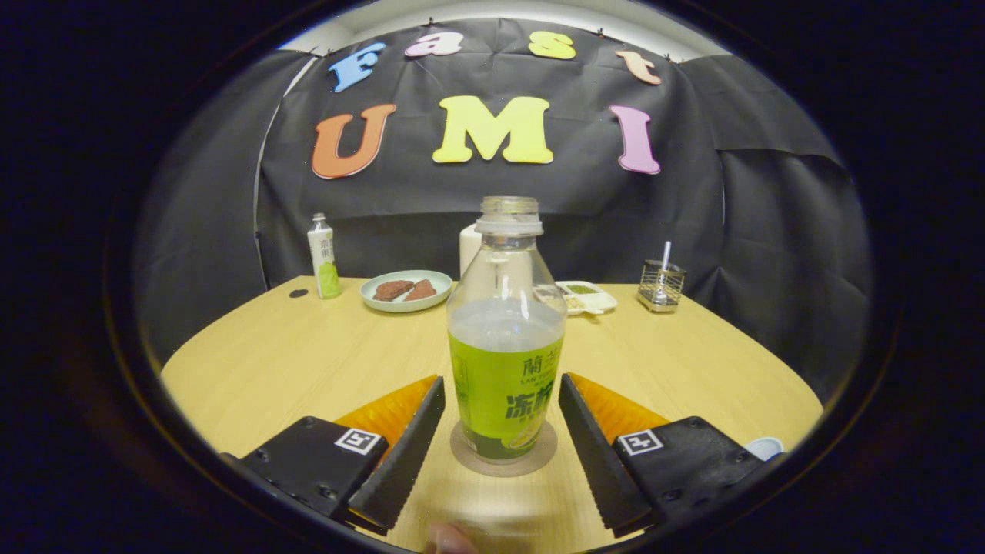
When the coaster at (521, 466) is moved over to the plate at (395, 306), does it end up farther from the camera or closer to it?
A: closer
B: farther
B: farther
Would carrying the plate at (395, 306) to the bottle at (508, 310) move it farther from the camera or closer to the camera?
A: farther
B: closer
B: closer
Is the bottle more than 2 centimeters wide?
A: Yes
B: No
A: Yes
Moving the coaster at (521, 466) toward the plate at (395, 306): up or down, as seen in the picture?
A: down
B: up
B: up
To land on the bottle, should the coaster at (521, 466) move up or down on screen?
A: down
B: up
B: up
